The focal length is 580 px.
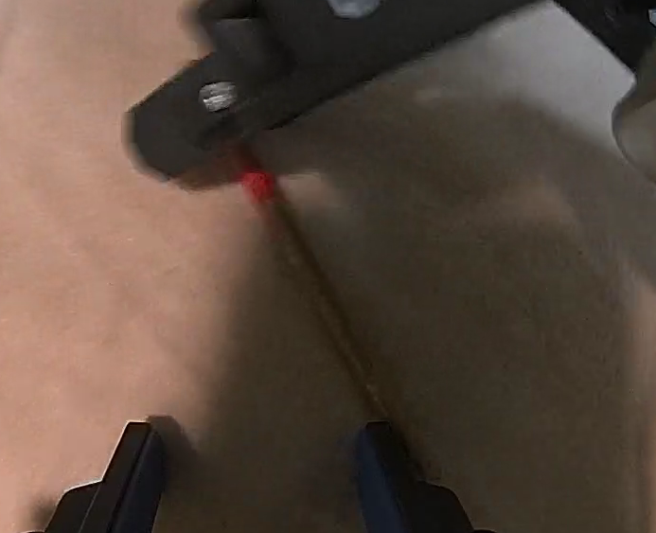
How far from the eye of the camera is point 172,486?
0.11 m

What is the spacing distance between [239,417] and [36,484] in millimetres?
47

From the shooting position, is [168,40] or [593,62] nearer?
[168,40]

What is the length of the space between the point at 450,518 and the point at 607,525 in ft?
0.26

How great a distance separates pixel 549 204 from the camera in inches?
6.43

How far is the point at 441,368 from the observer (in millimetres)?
137

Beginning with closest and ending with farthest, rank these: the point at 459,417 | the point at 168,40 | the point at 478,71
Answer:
the point at 459,417, the point at 168,40, the point at 478,71

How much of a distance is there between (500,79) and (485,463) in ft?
0.39

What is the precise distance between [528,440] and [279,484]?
0.06m

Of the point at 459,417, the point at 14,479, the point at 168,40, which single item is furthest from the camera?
the point at 168,40

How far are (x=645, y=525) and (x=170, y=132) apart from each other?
0.524ft

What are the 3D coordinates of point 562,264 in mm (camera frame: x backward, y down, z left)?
(-157, -1, -67)

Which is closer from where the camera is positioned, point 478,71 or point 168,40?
point 168,40

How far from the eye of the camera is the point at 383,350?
135 mm

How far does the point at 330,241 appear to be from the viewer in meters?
0.14

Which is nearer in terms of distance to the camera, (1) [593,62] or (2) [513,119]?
(2) [513,119]

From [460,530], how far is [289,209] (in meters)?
0.09

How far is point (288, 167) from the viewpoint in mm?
147

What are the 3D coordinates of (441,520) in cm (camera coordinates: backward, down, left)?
(-8.4, 4.0, -1.9)

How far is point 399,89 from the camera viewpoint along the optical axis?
166mm

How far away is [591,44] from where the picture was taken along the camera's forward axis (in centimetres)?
20.0

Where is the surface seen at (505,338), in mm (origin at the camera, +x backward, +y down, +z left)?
(-144, 18, -46)

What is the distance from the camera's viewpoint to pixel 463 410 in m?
0.13
